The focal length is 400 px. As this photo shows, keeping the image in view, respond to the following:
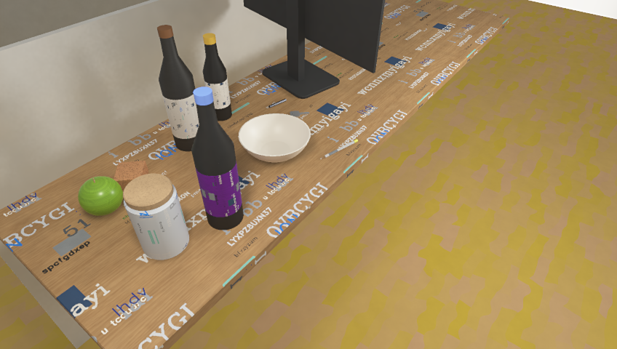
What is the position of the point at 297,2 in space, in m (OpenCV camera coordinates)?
(-0.031, -0.473, 1.107)

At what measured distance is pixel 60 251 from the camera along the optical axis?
0.782 metres

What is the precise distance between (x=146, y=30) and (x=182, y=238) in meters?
0.736

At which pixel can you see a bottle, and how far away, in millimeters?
[216,78], 1031 millimeters

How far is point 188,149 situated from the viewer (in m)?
1.011

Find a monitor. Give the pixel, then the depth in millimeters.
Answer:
[327, 29], 1099 millimeters

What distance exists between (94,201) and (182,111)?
274 mm

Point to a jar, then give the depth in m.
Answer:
[156, 216], 0.688 m

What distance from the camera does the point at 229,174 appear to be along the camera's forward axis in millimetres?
741

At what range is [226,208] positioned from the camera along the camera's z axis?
0.787m

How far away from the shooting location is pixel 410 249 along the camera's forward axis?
1881mm

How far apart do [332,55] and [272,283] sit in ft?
3.189

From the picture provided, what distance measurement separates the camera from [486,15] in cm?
173.3

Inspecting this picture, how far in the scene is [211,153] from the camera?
0.698m

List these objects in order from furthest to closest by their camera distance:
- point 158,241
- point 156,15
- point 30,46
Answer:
point 156,15
point 30,46
point 158,241

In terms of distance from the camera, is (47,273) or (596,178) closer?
(47,273)

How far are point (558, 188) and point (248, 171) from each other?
195.3cm

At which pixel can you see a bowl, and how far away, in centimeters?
(274,137), 105.3 centimeters

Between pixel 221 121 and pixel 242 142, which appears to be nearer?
pixel 242 142

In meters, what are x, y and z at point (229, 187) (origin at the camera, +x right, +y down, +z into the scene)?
(-0.149, 0.024, 0.758)

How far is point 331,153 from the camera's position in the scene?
1.008 meters
